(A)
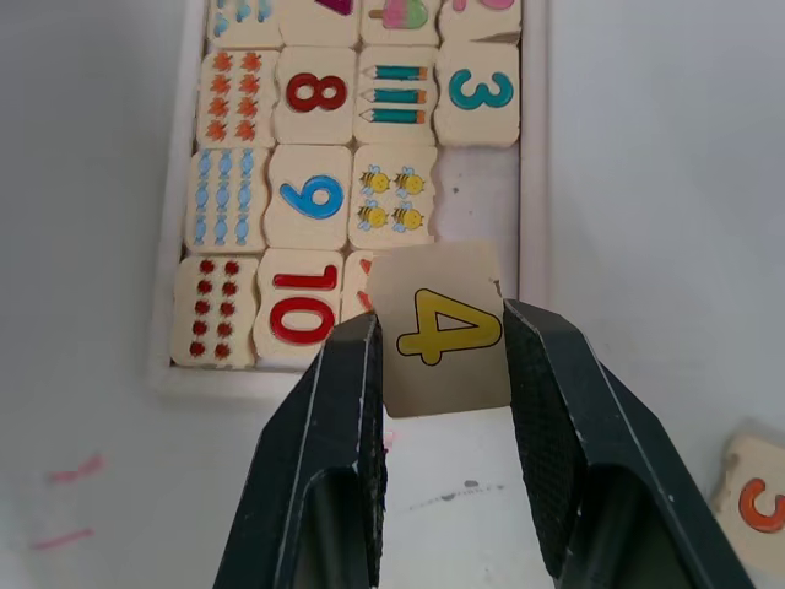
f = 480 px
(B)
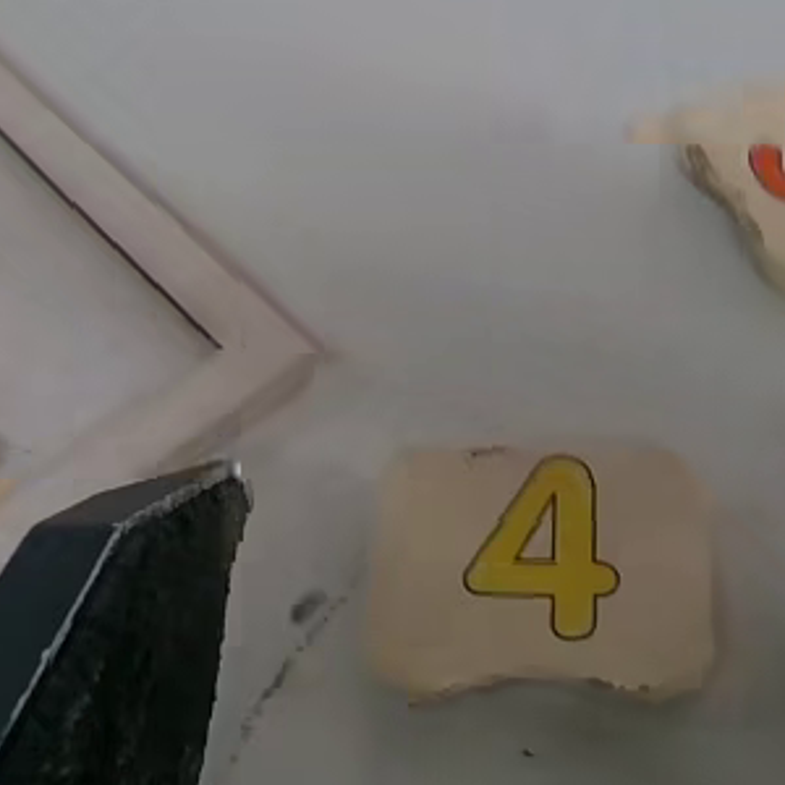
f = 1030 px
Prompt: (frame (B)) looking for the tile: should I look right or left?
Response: Right.

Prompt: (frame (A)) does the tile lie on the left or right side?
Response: Left.

